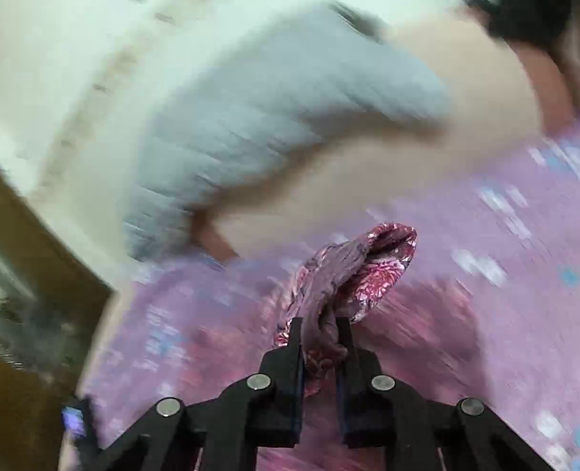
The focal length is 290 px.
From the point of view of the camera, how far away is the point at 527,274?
224 mm

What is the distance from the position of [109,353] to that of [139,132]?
625mm

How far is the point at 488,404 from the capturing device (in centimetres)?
17.2

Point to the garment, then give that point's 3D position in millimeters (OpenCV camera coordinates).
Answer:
[359, 265], at (32, 14, 133)

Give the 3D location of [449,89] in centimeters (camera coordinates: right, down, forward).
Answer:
(22.2, -21.5, 34.0)

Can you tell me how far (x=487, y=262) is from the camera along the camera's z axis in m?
0.266

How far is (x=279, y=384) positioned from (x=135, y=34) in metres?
0.859

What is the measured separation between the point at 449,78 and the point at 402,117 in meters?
0.103

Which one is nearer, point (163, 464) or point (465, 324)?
point (163, 464)

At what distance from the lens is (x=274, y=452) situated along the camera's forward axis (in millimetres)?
243

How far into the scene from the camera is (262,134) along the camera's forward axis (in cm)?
39.0

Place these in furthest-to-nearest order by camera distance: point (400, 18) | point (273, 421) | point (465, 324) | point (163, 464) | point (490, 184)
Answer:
point (400, 18) > point (490, 184) > point (465, 324) > point (273, 421) > point (163, 464)

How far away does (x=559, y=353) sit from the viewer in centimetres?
15.5

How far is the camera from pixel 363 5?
0.393 meters

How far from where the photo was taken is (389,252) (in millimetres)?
139

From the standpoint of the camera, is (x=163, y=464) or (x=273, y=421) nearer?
(x=163, y=464)

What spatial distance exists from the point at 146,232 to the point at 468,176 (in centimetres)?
58.3

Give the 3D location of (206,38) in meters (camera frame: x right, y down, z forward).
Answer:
(-0.211, -0.470, 0.571)
